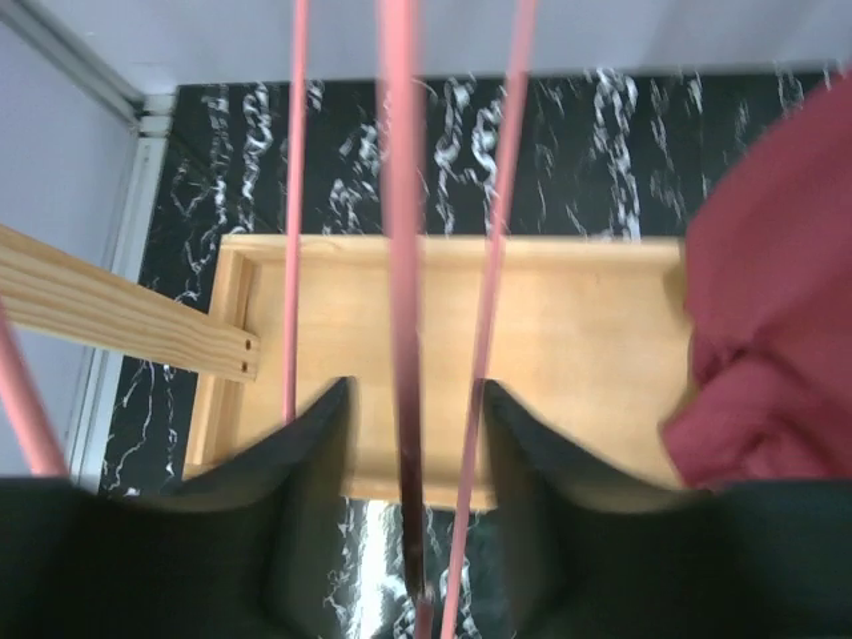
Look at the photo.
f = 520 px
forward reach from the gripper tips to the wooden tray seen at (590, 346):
22 centimeters
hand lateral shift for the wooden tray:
15 centimeters to the right
